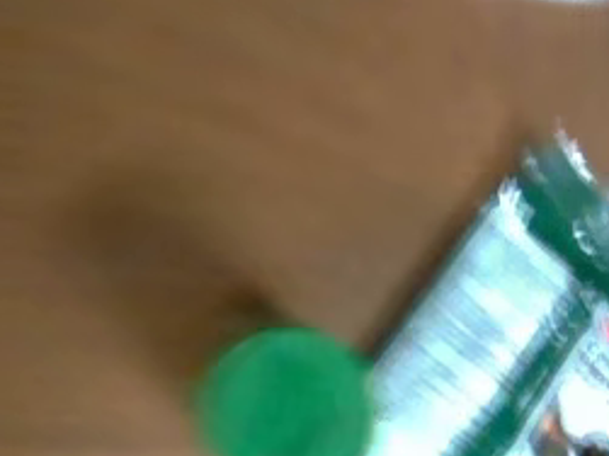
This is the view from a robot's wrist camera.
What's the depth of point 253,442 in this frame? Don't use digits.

Twenty-nine centimetres

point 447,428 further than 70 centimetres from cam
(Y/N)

N

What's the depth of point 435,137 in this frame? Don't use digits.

Forty centimetres

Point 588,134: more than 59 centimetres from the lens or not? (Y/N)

N

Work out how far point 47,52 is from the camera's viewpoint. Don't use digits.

Thirty-six centimetres

